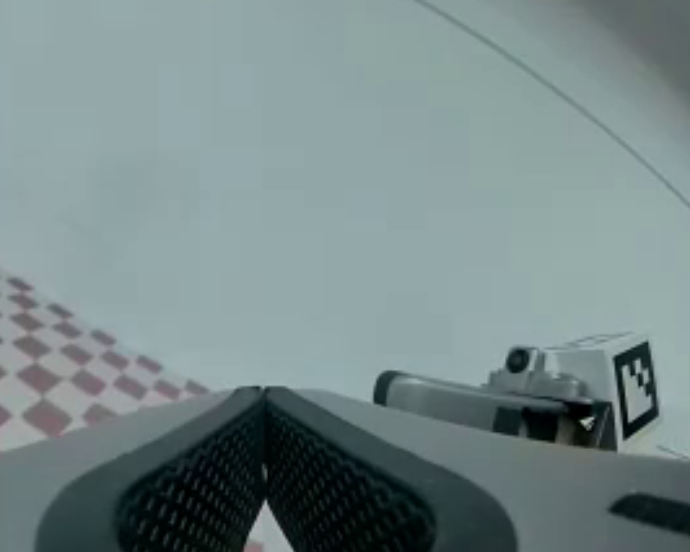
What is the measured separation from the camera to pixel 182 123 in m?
0.974

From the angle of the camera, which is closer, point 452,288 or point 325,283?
point 325,283

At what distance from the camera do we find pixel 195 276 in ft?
3.403

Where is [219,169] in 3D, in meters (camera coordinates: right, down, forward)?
(-0.348, -0.293, 1.021)

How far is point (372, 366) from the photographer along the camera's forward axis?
1.230 m

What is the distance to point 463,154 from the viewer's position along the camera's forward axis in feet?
4.083

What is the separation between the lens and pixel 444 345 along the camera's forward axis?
4.258 ft

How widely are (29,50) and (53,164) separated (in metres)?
0.391

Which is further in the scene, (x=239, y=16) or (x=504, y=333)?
(x=504, y=333)

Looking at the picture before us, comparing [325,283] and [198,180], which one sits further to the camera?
[325,283]

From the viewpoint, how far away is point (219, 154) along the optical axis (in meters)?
1.016

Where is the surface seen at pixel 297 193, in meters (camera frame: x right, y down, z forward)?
(-0.134, -0.235, 1.095)

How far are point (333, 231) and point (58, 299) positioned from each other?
32.24 inches

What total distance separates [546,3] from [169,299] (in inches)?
69.33

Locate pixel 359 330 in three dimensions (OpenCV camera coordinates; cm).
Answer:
(4.4, 16.3, 120.0)

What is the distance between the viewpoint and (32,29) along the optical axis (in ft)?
2.596

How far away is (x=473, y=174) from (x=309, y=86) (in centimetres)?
60.4

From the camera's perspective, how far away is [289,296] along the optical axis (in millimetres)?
1123

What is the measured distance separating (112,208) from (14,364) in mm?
536

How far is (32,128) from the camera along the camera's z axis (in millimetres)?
841

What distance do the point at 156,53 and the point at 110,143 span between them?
311mm
